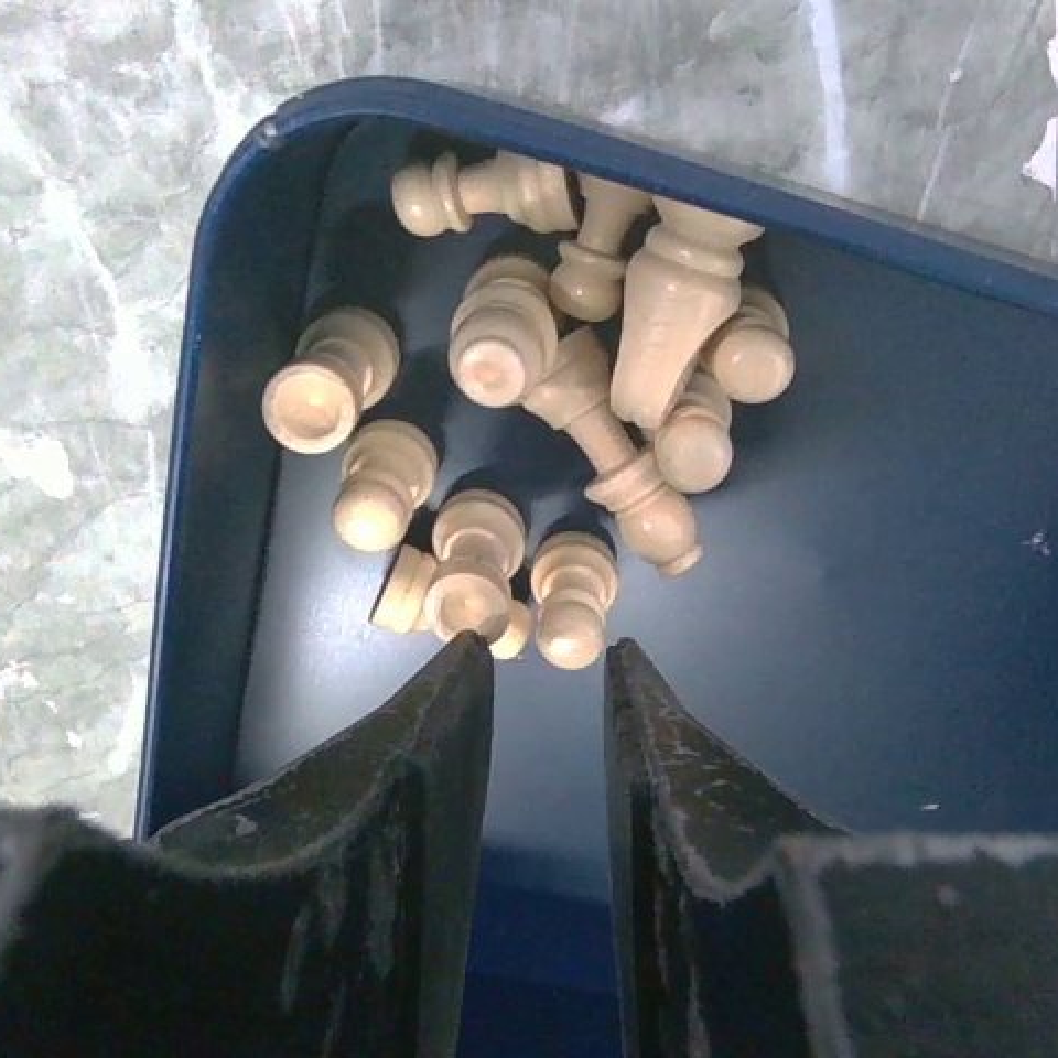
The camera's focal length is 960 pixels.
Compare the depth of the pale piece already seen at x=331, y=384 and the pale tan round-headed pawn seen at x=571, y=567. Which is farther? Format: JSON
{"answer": "pale tan round-headed pawn"}
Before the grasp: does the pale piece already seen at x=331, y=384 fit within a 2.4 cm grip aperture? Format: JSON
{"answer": true}
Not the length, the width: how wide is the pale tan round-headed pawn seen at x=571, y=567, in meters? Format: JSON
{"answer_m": 0.014}
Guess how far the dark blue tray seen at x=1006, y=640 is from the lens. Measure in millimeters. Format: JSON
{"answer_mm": 185}
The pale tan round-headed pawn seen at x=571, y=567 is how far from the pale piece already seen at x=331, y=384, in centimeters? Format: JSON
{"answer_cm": 5.5}
